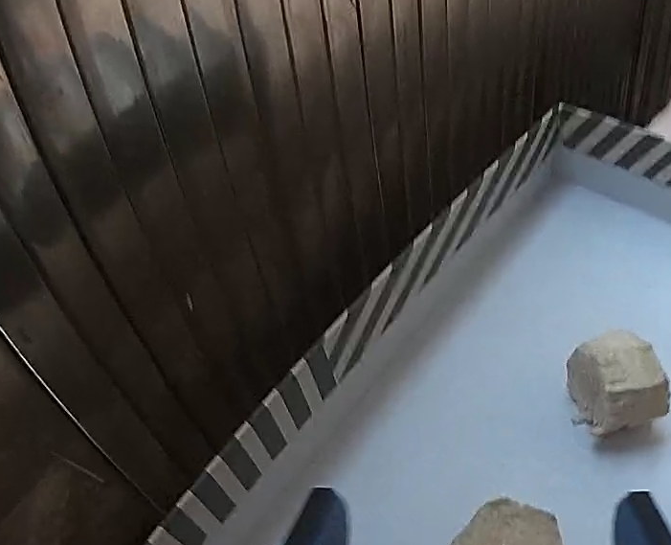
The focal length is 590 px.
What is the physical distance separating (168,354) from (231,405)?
0.185 feet

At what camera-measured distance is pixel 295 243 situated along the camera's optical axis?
28.9 cm

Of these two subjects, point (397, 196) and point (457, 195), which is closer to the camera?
point (397, 196)

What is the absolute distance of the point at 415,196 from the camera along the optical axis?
13.98 inches

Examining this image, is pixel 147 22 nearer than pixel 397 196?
Yes

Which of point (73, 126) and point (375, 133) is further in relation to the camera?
point (375, 133)

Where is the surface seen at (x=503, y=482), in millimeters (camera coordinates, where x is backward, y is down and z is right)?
(-149, 57, 45)

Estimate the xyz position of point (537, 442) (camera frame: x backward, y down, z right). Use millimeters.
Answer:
(-156, 48, 57)

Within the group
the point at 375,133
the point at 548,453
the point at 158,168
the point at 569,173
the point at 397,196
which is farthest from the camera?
the point at 397,196

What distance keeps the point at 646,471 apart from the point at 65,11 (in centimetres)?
22.3

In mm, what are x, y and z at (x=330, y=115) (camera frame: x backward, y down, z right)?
(-272, -73, -4)

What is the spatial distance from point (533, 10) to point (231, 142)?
0.833ft

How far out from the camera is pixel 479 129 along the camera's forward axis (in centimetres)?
37.8

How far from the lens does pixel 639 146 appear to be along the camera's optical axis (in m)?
0.203

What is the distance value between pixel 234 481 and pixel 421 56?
24.5cm

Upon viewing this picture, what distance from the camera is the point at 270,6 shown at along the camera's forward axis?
0.718ft

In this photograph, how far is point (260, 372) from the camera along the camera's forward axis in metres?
0.300

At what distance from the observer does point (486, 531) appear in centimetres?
12.2

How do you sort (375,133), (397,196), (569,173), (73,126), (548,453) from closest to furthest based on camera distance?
(548,453), (73,126), (569,173), (375,133), (397,196)

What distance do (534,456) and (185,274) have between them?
156 millimetres

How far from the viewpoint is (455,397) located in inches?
6.77

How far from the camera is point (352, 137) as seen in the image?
0.955 feet

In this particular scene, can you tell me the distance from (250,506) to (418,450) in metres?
0.051
